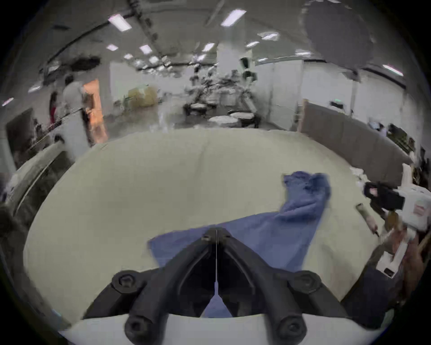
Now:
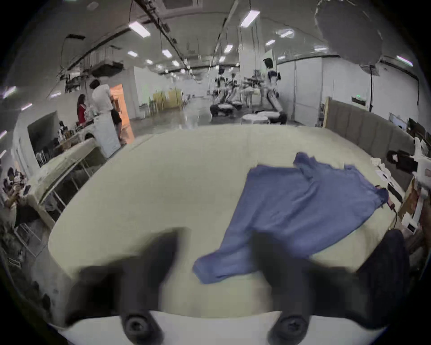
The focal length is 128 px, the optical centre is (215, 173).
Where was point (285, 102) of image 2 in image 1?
[261, 103]
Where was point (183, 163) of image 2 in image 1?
[123, 182]
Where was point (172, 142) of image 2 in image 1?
[123, 151]
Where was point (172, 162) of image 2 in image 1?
[113, 180]
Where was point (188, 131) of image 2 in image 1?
[145, 137]
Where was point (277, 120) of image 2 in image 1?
[250, 122]
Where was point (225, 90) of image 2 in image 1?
[199, 89]
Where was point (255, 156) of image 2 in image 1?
[205, 173]
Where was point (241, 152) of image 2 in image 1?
[190, 167]
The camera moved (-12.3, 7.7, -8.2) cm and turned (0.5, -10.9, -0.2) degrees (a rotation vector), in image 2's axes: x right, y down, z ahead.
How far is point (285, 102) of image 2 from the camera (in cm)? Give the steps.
Same point in image 1: (261, 103)
Lens distortion: too large to triangulate
Depth by eye ≈ 308.6 cm
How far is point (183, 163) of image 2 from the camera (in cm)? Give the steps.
Same point in image 1: (123, 182)
Lens distortion: too large to triangulate
Depth by eye ≈ 53.0 cm
